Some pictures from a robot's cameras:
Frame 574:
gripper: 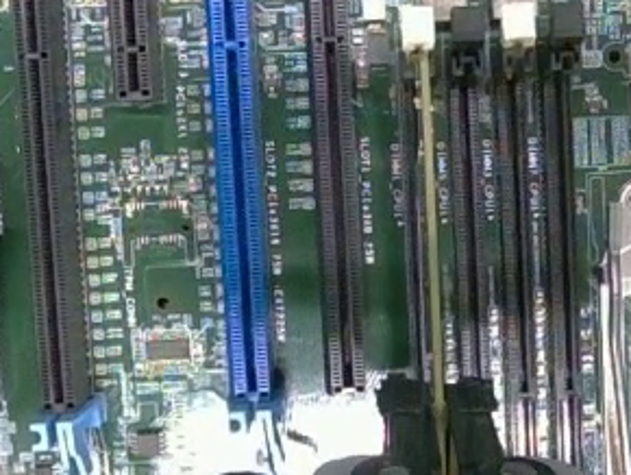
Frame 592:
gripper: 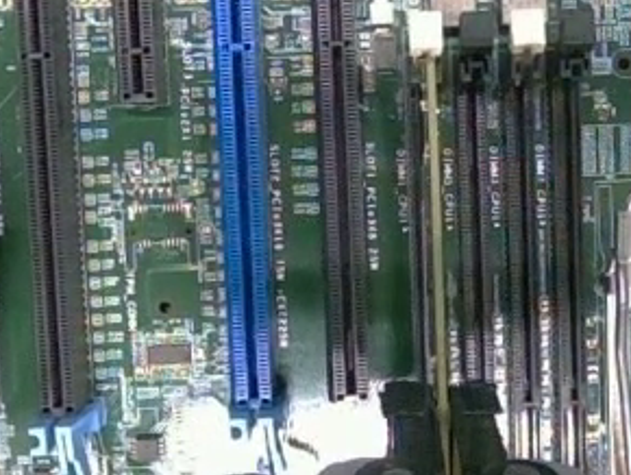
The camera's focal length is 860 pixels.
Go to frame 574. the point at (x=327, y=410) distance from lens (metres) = 0.196
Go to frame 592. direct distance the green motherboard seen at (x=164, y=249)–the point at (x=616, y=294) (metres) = 0.100
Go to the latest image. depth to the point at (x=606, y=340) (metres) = 0.188
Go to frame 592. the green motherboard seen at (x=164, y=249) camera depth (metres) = 0.191
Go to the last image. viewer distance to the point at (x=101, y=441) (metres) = 0.198
